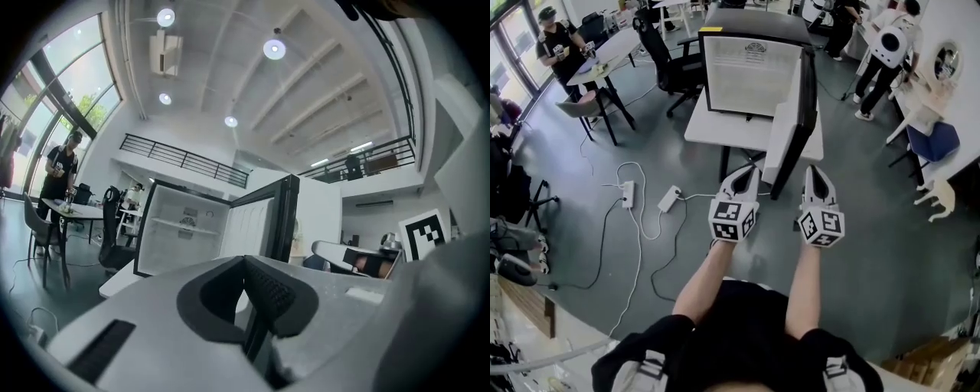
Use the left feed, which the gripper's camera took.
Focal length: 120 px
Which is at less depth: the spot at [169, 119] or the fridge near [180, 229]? The fridge near [180, 229]
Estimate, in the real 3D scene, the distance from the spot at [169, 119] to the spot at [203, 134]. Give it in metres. About 1.92 m
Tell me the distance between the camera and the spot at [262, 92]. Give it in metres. About 3.95 m
